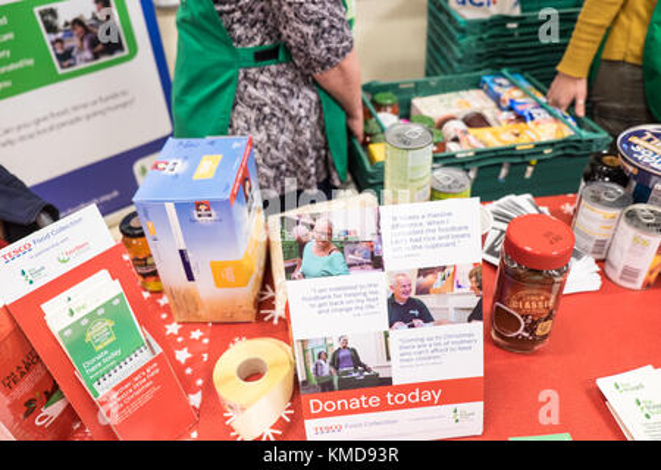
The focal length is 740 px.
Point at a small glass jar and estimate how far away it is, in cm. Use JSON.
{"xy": [531, 281], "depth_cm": 89.8}
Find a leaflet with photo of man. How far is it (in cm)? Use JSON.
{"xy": [387, 319], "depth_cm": 84.4}
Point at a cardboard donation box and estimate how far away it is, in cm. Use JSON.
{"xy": [206, 228], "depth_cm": 95.6}
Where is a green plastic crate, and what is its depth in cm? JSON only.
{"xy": [491, 160], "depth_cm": 142.3}
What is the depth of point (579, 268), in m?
1.066
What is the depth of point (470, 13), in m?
1.708
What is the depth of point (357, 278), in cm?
82.8
